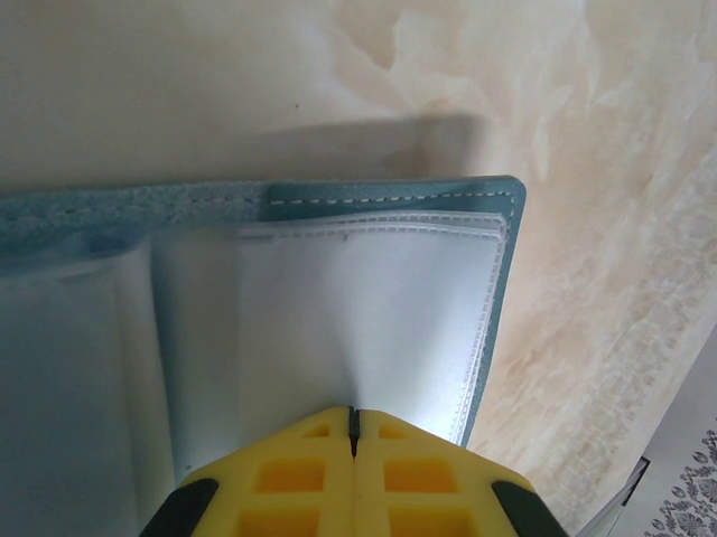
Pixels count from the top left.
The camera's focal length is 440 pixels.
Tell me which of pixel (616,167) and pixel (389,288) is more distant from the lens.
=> pixel (616,167)
